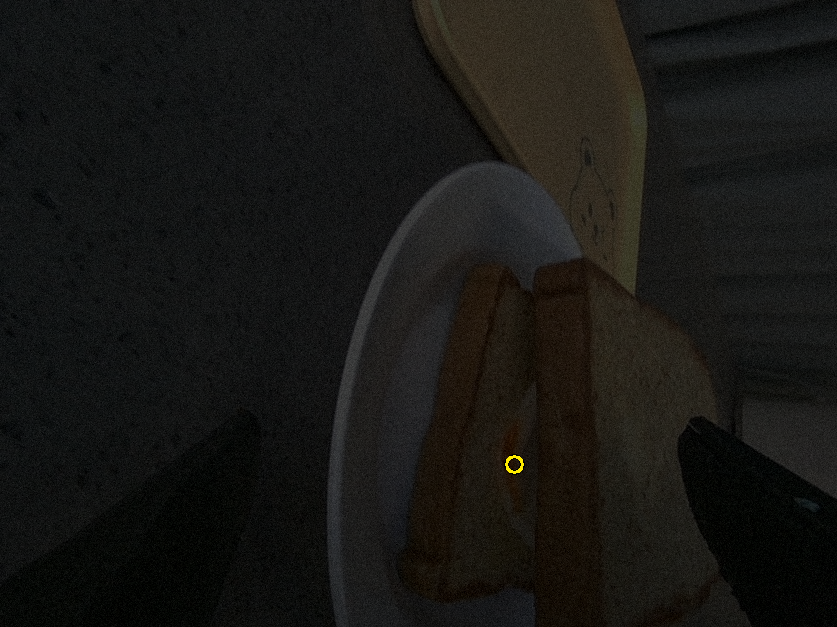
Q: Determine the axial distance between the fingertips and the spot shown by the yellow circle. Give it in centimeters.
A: 5.9 cm
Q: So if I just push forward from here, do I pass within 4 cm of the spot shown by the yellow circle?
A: no
